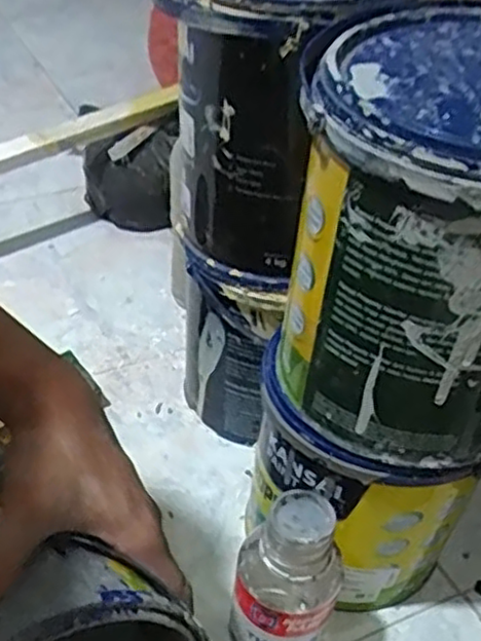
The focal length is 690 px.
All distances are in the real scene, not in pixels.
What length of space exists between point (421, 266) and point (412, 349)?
1.96 inches

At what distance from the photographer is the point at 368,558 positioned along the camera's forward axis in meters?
0.506

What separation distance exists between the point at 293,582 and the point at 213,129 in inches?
12.73

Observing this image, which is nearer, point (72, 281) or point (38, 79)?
point (72, 281)

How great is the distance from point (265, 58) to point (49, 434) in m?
0.280

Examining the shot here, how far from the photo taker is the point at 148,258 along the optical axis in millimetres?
975

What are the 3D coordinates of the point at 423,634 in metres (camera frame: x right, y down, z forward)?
(0.156, 0.264, 0.550)

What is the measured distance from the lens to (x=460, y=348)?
377mm

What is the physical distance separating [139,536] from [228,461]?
1.050 ft

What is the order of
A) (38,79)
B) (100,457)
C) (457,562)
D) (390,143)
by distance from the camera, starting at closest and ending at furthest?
(390,143)
(100,457)
(457,562)
(38,79)

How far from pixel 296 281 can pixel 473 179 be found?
0.141 metres

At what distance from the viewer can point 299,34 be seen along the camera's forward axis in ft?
1.514

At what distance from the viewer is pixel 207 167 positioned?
562 millimetres

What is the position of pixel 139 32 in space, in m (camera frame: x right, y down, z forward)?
(-0.218, -0.581, 1.613)

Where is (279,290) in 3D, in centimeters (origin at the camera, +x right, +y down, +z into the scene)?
(3.0, -2.0, 57.5)

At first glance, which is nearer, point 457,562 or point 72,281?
point 457,562

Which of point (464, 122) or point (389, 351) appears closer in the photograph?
point (464, 122)

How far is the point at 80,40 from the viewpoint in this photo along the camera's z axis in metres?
1.632

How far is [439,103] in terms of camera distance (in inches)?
14.10

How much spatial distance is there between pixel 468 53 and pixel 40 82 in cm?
118.2

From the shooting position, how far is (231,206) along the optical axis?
0.562 meters

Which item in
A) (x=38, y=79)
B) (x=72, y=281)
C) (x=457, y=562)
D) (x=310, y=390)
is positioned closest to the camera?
(x=310, y=390)

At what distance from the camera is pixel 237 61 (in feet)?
1.644
